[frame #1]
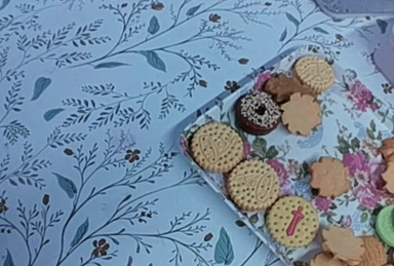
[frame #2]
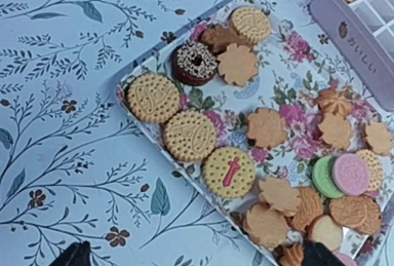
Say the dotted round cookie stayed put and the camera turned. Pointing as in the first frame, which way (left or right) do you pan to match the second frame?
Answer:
Right.
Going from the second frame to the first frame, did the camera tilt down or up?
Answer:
Up.
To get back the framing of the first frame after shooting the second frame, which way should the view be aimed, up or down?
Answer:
Up.
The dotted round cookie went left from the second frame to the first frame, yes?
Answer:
No.
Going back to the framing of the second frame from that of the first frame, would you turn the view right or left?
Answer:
Right.
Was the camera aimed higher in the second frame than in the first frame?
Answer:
No.
